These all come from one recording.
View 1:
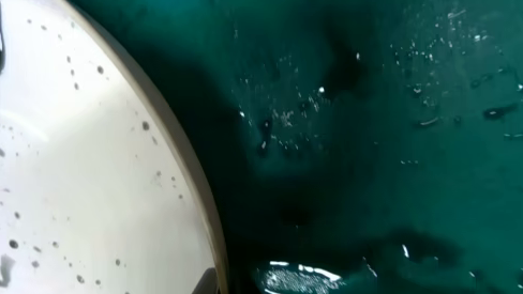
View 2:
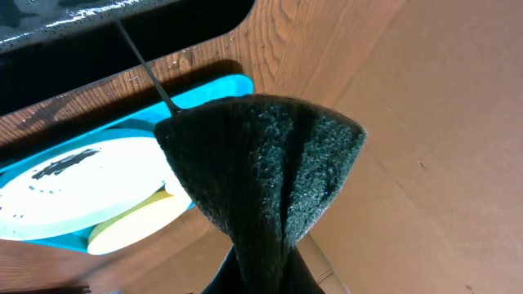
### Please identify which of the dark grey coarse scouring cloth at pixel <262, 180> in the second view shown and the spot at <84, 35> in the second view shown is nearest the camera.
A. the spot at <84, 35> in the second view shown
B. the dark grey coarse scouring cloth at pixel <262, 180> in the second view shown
B. the dark grey coarse scouring cloth at pixel <262, 180> in the second view shown

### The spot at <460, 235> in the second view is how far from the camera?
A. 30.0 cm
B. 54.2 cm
B. 54.2 cm

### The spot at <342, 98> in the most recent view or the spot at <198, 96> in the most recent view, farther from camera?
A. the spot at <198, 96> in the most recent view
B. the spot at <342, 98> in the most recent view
B. the spot at <342, 98> in the most recent view

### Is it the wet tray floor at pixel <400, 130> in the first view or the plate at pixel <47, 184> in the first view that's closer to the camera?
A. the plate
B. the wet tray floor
B. the wet tray floor

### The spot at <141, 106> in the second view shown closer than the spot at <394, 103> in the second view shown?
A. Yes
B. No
A. Yes

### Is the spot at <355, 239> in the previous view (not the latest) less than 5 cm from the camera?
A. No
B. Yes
A. No

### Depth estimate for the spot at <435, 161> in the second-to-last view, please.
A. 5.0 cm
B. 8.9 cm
B. 8.9 cm

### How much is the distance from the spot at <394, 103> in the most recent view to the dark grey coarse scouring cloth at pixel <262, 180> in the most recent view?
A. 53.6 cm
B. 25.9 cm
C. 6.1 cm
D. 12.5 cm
A. 53.6 cm

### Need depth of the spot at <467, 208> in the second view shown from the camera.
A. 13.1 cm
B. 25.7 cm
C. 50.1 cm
C. 50.1 cm

